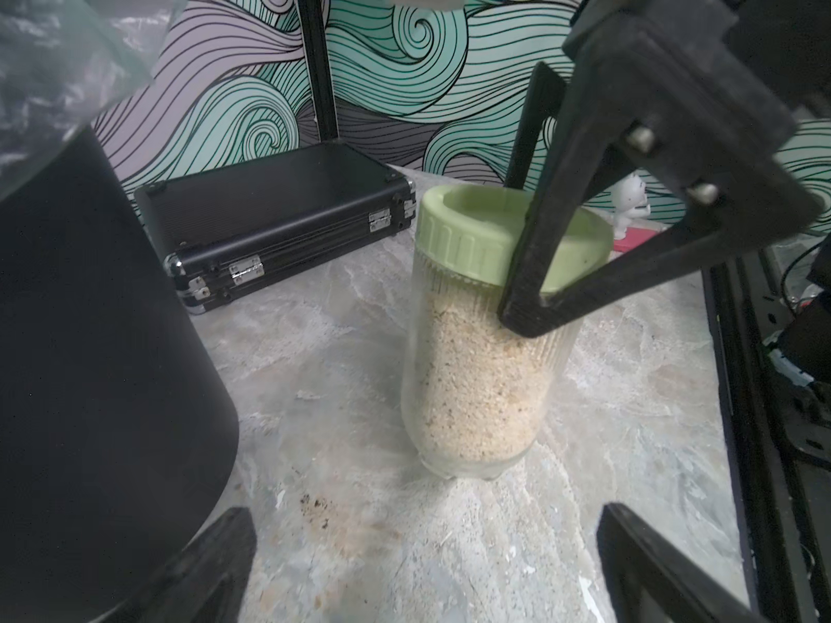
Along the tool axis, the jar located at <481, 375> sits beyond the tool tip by 0.059 m.
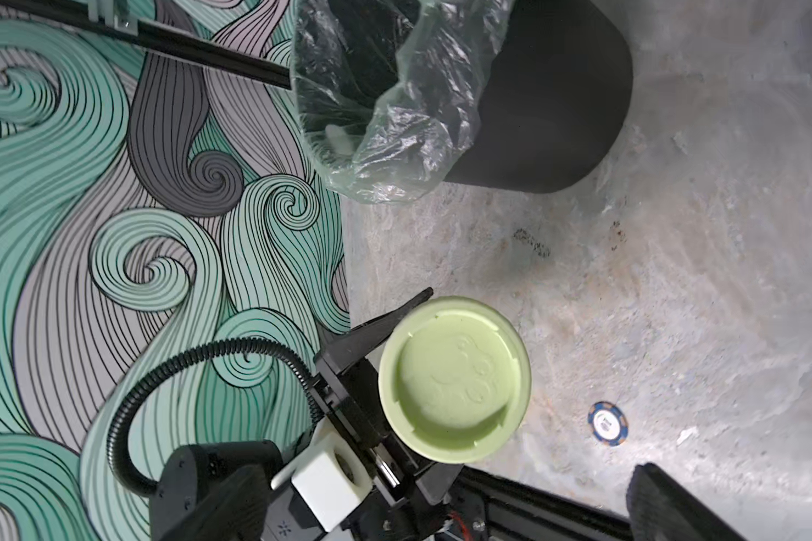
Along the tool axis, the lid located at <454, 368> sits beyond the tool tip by 0.088 m.
